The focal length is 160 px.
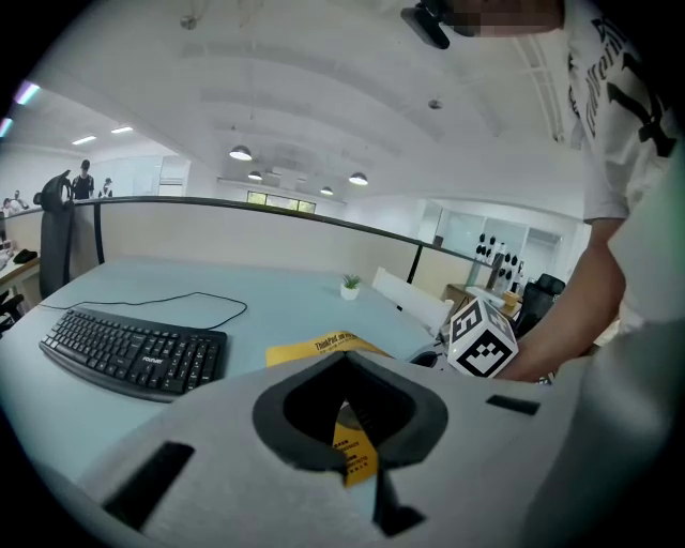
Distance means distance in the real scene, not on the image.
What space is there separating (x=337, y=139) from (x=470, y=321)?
5.391 metres

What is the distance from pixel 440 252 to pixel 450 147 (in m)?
3.683

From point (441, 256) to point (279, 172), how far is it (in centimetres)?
646.7

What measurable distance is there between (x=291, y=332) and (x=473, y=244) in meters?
5.366

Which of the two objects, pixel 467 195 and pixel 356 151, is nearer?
pixel 467 195

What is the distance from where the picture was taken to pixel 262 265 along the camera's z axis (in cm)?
68.3

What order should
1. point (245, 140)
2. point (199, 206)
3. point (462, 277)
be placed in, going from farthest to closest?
point (245, 140), point (462, 277), point (199, 206)

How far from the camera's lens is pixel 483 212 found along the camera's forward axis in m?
3.487

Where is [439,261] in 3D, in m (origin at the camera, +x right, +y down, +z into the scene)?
(0.773, -0.080, 1.165)

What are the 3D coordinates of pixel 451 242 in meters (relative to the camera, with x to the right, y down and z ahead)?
(3.439, -0.928, 4.472)

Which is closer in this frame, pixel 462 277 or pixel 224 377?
pixel 224 377

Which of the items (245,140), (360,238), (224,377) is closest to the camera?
(224,377)

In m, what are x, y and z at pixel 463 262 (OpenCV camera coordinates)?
(1.188, -0.088, 1.349)

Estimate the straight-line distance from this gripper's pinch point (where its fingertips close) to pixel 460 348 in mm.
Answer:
140

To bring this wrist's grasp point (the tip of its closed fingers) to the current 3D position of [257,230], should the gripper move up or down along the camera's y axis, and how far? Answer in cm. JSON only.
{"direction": "up", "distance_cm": 22.8}

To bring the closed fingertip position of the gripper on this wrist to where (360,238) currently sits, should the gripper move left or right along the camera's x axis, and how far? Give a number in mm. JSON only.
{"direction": "right", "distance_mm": 87}

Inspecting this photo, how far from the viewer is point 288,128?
3.537 metres

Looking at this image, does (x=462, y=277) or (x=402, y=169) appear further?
(x=402, y=169)

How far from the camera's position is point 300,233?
703 mm

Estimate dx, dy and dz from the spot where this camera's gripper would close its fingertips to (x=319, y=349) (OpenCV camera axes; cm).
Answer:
(-5.5, 10.9, 20.4)

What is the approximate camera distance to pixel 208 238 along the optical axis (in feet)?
1.788

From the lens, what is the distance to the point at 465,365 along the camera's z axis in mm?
144

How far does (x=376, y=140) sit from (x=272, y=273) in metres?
4.791

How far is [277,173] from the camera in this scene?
538.2 centimetres

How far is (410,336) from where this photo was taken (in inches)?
16.78

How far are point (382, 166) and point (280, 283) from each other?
222.24 inches

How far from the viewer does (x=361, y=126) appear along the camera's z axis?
319.6cm
